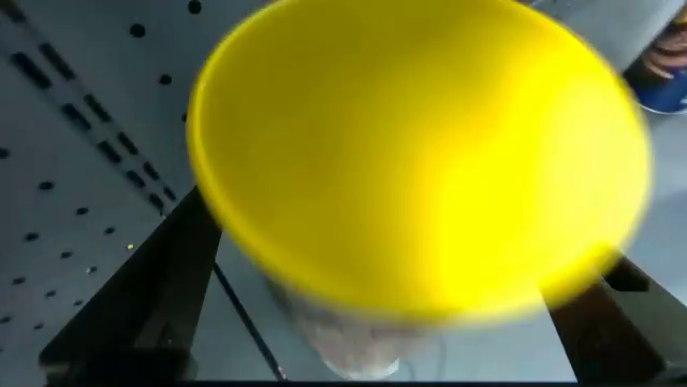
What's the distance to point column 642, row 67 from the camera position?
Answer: Its depth is about 31.3 cm.
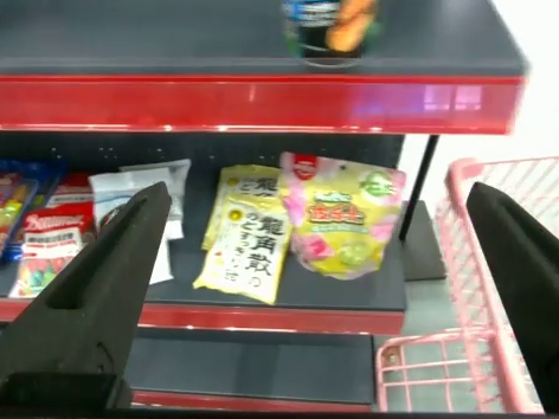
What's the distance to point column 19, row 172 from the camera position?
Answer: Its depth is about 77.4 cm.
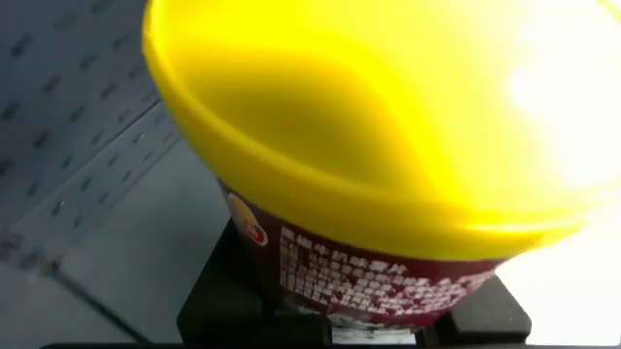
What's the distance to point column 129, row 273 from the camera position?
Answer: Its depth is about 24.8 cm.
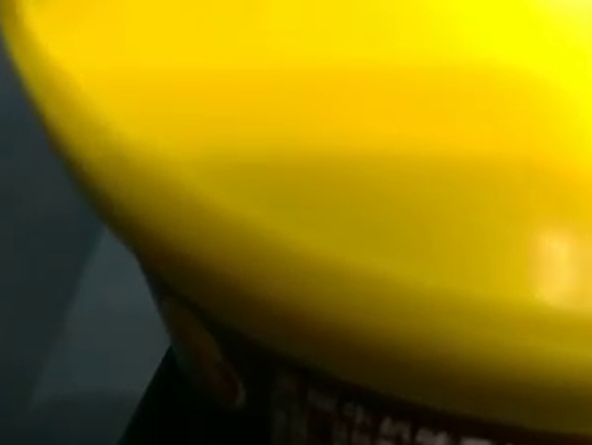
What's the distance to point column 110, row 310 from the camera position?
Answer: Its depth is about 26.5 cm.
